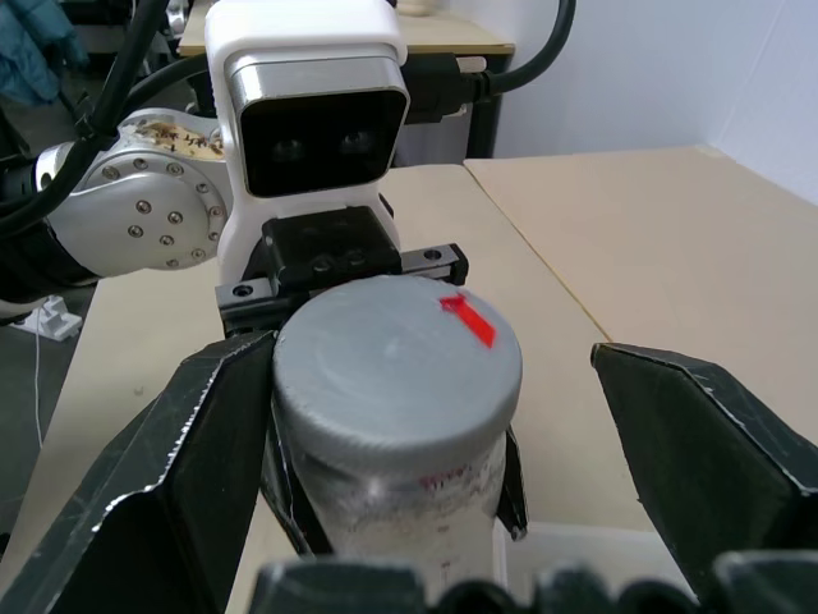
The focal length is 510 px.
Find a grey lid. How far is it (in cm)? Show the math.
Location: (390, 389)
Edge pixels: (274, 376), (520, 376)
Size in pixels = 520 − 274 = 246 px
True size ≈ 4.6 cm
Distance = focal length × true size / size in pixels = 510 × 4.6 / 246 = 9.5 cm
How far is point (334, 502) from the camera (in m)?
0.095
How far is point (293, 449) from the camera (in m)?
0.095
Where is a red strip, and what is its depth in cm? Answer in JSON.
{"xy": [455, 306], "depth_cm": 10.9}
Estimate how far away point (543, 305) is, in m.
0.431
